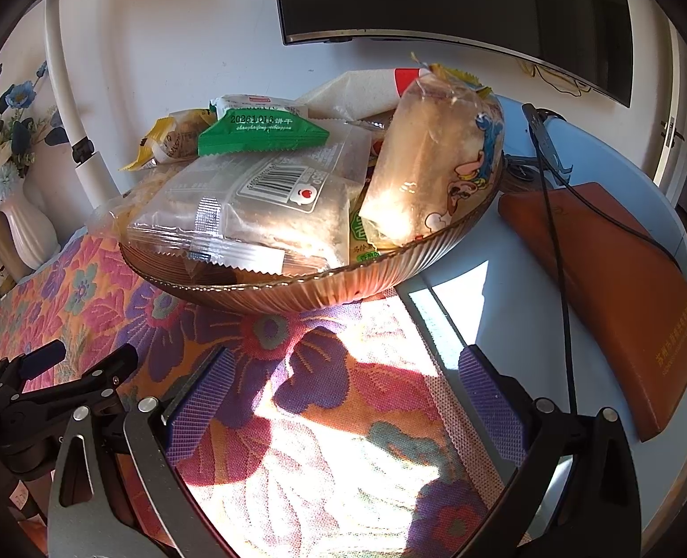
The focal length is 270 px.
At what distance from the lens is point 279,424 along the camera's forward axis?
0.376 feet

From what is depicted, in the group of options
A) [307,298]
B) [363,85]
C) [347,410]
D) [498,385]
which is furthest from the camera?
[363,85]

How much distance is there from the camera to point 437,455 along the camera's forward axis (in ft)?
0.32

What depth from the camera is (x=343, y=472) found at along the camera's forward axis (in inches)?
3.83

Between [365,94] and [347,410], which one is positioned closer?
[347,410]

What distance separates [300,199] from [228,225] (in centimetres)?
2.9

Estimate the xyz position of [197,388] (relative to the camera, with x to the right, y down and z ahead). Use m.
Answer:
(-0.047, 0.036, 0.075)

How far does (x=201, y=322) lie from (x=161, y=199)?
89mm

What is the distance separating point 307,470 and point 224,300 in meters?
0.08

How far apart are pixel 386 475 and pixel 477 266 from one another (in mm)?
145

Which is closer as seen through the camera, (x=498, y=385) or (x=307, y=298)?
(x=498, y=385)

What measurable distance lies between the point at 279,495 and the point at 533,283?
19.8cm

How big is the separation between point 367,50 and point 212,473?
479 mm

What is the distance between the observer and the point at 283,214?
97 millimetres

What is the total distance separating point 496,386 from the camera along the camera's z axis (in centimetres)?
7.3

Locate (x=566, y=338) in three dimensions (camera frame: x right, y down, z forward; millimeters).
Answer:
(141, 39, 128)

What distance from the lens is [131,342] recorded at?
0.15m

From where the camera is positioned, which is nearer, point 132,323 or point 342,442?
point 342,442

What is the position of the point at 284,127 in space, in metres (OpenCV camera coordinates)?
(-0.029, -0.074, 0.118)

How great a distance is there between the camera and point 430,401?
115 millimetres

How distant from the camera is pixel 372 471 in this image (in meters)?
0.10

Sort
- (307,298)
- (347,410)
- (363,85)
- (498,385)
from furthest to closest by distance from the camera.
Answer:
(363,85) > (347,410) > (307,298) > (498,385)

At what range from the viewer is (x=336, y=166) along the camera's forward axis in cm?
12.8
